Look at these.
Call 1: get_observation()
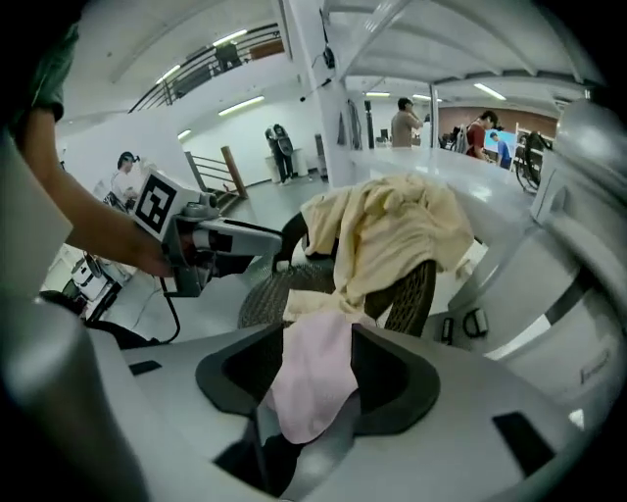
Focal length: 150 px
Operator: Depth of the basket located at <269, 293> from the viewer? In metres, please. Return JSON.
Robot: {"value_m": 0.52}
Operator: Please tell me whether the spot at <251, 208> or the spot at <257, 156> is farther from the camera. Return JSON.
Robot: {"value": "spot at <257, 156>"}
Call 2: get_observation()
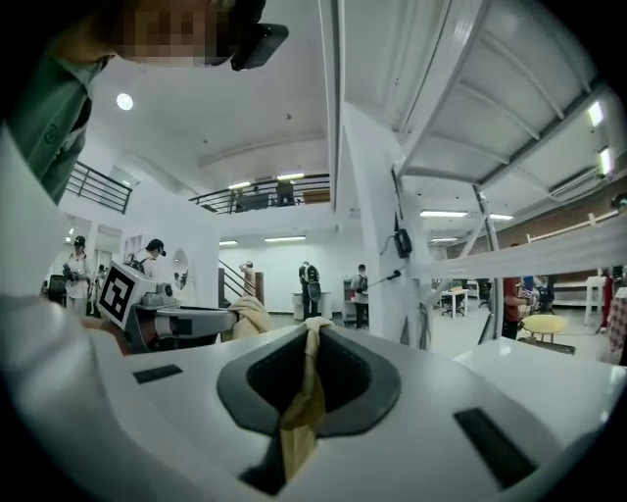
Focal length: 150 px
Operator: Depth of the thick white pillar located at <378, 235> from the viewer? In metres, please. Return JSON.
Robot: {"value_m": 0.60}
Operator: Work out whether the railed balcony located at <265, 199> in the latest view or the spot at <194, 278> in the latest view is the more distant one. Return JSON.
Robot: {"value": "railed balcony located at <265, 199> in the latest view"}
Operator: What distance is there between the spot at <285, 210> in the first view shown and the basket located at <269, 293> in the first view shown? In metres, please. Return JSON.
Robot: {"value_m": 1.86}
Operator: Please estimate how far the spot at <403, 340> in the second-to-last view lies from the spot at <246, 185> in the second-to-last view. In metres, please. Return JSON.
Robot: {"value_m": 5.16}
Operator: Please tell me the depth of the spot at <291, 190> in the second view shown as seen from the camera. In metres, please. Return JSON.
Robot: {"value_m": 3.74}
